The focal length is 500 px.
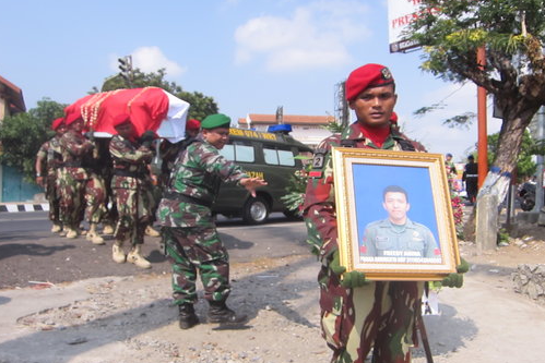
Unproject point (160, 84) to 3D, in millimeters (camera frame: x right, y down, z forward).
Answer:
(-5623, -4859, 25542)

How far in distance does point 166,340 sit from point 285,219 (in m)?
8.79

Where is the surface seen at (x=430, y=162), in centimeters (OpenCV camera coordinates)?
(65, -8, 205)

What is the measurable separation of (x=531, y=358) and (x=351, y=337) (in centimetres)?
202

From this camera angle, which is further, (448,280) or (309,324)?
(309,324)

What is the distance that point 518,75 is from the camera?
7.21 metres

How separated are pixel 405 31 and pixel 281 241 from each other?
3.89m

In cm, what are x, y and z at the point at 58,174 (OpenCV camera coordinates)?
(-299, -9, 715)

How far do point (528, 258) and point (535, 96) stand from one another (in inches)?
93.4

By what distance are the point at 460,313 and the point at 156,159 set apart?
422 cm

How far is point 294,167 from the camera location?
462 inches

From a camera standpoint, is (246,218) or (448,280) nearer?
(448,280)

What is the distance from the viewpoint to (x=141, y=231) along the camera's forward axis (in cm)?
600

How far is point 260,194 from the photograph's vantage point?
443 inches

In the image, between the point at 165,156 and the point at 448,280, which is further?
the point at 165,156

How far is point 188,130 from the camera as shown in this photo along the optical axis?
7019 mm

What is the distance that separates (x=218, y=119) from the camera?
13.2 feet

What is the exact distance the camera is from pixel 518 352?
11.2 feet

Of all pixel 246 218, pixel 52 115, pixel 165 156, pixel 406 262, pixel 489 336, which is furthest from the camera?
pixel 52 115

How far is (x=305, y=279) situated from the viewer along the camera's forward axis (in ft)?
18.7

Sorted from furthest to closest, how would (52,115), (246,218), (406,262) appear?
(52,115)
(246,218)
(406,262)

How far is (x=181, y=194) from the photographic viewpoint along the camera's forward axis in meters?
3.97

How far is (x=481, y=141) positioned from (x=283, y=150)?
14.0 feet
